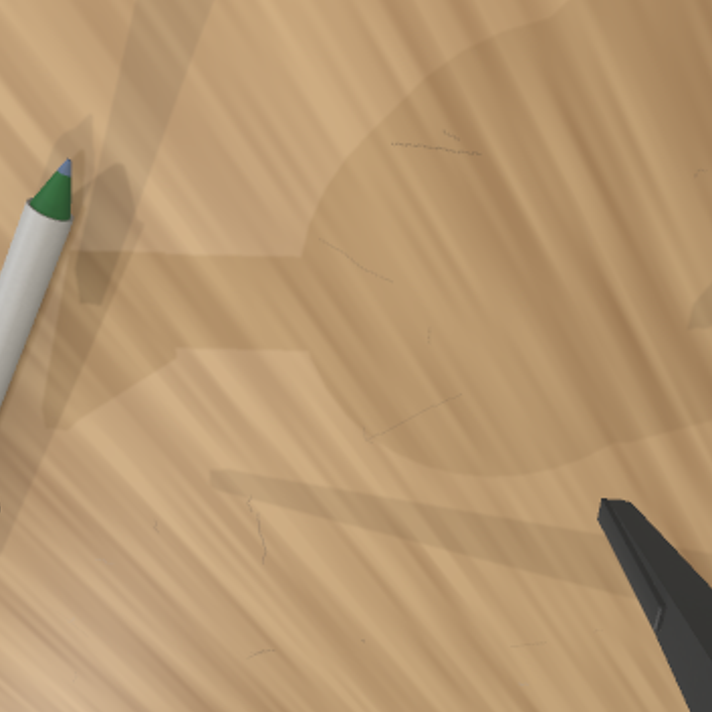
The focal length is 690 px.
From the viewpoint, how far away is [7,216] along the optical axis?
119 mm

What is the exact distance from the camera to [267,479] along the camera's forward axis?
13.8 cm

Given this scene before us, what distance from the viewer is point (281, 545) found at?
0.145 m

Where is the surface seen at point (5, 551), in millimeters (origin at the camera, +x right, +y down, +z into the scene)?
(-75, 42, 147)

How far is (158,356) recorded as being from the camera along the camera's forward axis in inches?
5.04

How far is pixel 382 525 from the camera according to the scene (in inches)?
5.59

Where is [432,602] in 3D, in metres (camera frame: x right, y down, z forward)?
(0.017, 0.054, 0.150)

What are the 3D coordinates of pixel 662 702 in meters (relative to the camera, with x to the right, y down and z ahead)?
(0.072, 0.081, 0.160)

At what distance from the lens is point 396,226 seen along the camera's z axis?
11.8 centimetres

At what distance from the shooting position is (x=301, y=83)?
0.109 metres

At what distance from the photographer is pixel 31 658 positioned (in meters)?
0.159

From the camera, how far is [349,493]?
0.139m
